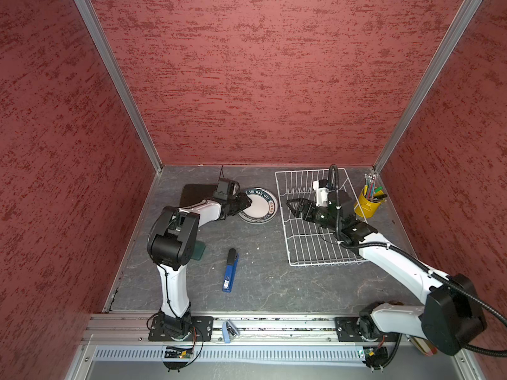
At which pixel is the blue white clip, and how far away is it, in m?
(229, 330), 0.733 m
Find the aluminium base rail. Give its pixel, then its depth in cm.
(267, 341), 74.0 cm
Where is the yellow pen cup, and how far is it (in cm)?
(367, 208), 98.7 cm
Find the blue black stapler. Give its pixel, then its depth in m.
(233, 256), 0.872 m
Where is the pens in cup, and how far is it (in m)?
(371, 193), 0.993 m
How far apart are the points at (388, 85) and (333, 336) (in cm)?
96.9
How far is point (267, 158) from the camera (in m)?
1.249
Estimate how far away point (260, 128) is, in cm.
109.1
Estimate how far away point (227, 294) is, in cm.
82.5
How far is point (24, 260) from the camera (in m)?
0.550
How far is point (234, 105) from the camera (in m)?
1.003
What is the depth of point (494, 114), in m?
0.665
